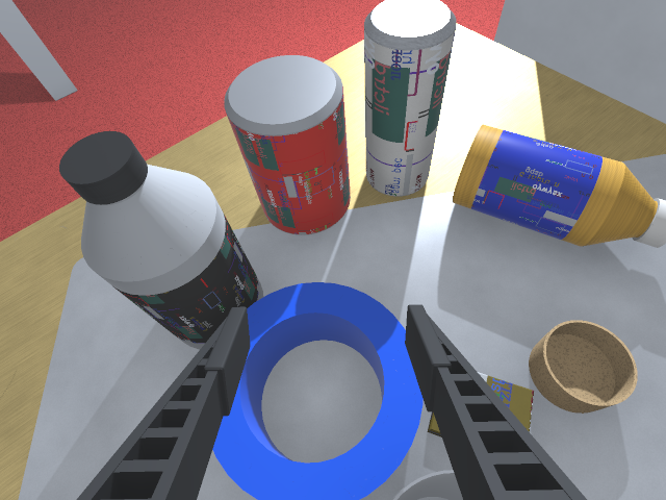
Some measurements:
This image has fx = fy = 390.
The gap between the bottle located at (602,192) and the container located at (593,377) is 0.058 m.
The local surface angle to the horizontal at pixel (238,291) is 90°.
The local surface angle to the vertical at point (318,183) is 0°.
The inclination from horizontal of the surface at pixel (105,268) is 54°.
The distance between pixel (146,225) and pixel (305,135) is 0.101 m.
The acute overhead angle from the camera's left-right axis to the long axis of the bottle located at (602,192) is 29°.
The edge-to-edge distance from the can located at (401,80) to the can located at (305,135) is 0.018 m.
